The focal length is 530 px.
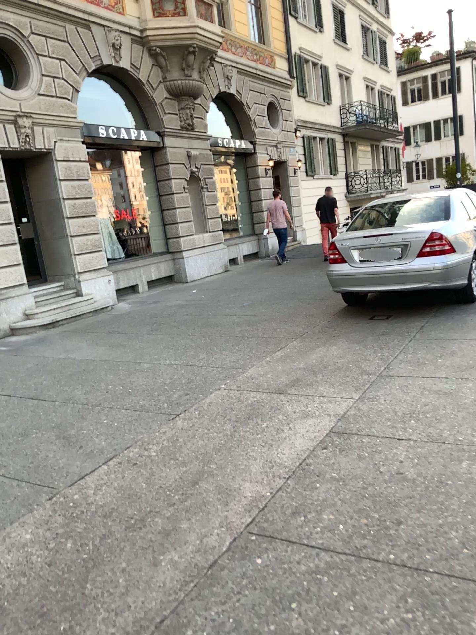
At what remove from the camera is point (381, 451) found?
3023 millimetres

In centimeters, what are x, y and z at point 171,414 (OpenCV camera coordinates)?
(-53, 77, 411)

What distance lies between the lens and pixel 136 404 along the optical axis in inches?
174

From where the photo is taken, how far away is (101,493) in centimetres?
301

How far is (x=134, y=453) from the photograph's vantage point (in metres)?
3.48

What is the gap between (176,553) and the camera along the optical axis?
2.38 m

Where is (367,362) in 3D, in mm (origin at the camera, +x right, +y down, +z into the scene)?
(1146, 416, 4719)

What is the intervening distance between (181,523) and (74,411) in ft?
6.91

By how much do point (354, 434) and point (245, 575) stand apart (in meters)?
1.38

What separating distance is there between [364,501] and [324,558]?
17.9 inches

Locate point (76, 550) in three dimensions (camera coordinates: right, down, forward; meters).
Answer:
(-0.78, 1.12, 2.52)

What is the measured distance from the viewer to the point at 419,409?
3.53 metres

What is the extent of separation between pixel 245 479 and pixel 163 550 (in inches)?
27.0

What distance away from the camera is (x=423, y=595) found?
1.92 m

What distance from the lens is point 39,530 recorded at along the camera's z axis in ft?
8.95

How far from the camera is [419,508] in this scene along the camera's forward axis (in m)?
2.44
